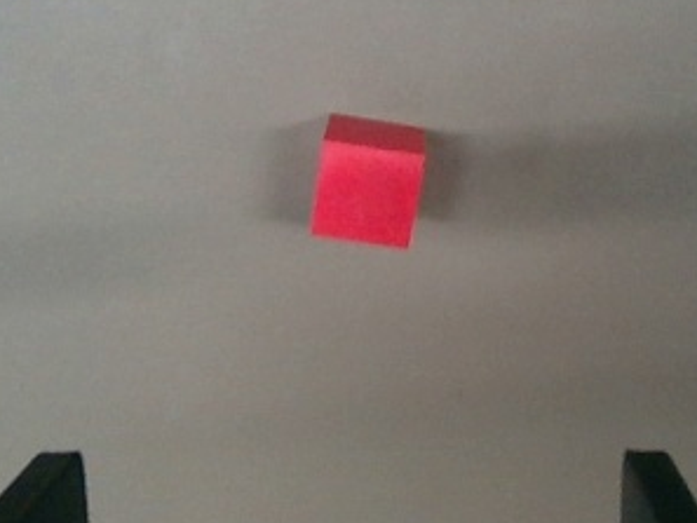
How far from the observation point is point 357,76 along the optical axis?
314 mm

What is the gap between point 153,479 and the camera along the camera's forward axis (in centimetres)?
38.4

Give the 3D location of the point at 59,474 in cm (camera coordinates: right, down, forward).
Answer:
(-4.5, 3.3, 14.9)

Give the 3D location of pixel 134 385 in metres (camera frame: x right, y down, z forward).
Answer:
(-0.082, 0.047, 0.367)

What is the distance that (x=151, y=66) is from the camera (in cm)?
31.9

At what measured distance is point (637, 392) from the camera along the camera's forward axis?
0.35 metres

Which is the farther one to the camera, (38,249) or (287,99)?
(38,249)

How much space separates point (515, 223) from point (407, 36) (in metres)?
0.08

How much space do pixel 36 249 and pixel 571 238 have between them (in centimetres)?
19.9

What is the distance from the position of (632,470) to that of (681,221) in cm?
20.5

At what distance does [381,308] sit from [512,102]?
0.303 feet

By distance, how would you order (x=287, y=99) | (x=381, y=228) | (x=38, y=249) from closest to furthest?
(x=381, y=228) < (x=287, y=99) < (x=38, y=249)

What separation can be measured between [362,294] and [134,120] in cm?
10.4

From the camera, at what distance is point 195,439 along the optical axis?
0.38 meters

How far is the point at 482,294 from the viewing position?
1.123ft

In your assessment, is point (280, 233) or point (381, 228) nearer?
point (381, 228)

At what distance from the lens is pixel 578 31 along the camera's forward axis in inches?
11.90

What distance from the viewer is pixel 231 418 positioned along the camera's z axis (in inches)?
14.58

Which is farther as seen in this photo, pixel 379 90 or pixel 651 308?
pixel 651 308

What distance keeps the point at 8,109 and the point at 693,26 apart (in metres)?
0.24

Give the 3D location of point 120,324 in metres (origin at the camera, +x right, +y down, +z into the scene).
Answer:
(-0.086, 0.023, 0.357)

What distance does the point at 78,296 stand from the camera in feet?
1.16

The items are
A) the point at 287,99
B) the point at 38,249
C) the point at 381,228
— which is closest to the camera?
the point at 381,228
